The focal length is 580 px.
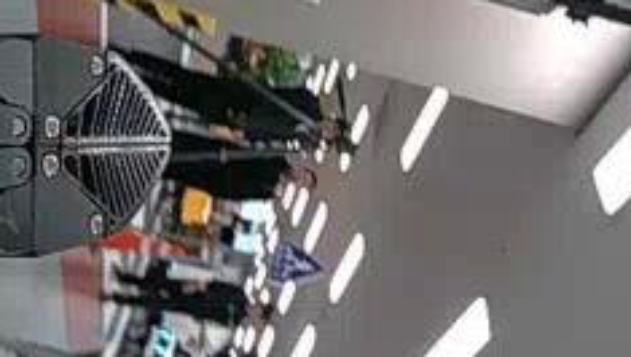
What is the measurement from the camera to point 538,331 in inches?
114.93

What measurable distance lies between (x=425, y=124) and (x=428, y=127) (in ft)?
0.114

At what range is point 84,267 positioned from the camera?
16.356 feet

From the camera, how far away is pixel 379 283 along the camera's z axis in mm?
5602

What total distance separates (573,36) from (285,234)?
721.9cm

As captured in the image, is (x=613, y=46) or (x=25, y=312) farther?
(x=25, y=312)

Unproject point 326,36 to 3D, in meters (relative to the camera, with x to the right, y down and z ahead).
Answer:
(0.051, -0.659, 2.654)

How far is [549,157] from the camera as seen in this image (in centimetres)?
316.9

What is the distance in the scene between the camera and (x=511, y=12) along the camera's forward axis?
246.1cm

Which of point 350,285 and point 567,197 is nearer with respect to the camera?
point 567,197

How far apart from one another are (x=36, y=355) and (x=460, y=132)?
10.782 feet

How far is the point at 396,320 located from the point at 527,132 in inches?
85.79

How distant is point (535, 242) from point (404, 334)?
1.877 m

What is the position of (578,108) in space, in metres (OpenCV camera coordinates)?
(1.314, -0.349, 2.809)

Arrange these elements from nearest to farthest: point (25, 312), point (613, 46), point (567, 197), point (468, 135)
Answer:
point (613, 46) < point (567, 197) < point (25, 312) < point (468, 135)

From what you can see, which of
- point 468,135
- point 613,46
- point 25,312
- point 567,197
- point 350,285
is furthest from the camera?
point 350,285

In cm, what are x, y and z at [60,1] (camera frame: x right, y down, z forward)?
(-137.1, -95.9, 315.2)

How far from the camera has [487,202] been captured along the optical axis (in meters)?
3.779

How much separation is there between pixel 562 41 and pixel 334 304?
4960mm

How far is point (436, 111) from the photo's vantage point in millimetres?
5072

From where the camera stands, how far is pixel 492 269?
3535 millimetres

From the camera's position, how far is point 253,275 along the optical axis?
356.64 inches

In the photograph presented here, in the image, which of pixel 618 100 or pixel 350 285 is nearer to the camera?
pixel 618 100
